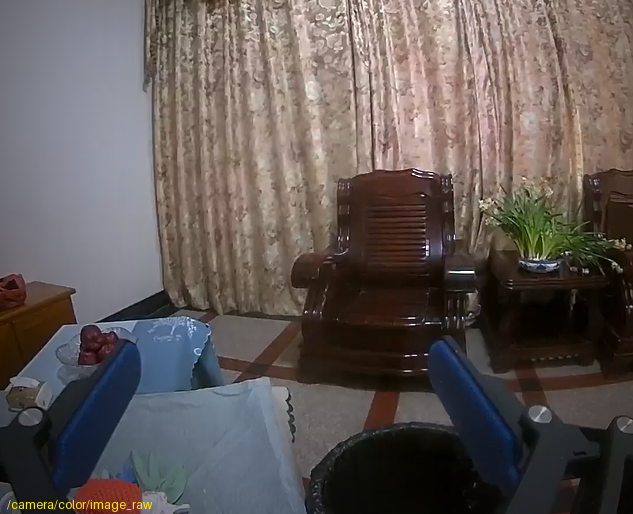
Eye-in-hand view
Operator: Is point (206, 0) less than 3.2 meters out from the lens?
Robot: yes
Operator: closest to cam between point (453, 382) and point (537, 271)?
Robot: Of point (453, 382) and point (537, 271), the lower depth value goes to point (453, 382).
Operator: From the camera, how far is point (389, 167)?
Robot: The camera is separated from point (389, 167) by 2.15 meters.
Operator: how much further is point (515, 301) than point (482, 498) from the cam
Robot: The depth gap between point (482, 498) and the farther point (515, 301) is 1.04 meters.
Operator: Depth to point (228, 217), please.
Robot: Relative to the camera, point (228, 217) sits at a depth of 2.57 meters.
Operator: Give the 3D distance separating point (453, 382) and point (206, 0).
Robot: The Euclidean distance from point (453, 382) to point (206, 0) measures 3.12 meters.
